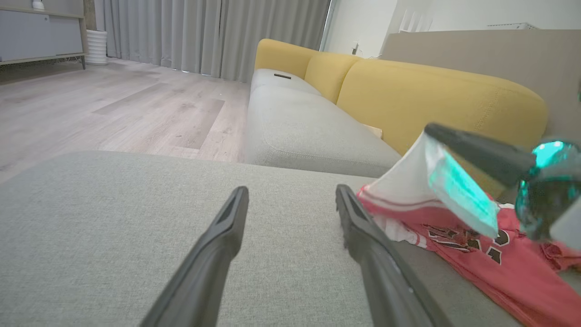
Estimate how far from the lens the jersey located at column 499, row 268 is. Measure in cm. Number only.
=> 27.4
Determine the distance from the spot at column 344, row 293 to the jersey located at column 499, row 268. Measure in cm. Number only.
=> 21.8
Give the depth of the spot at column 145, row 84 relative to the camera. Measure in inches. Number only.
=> 86.3
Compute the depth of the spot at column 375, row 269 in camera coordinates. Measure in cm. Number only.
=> 6.5
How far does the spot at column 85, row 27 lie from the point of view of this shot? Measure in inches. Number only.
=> 81.6
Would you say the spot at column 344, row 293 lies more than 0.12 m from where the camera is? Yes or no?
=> yes
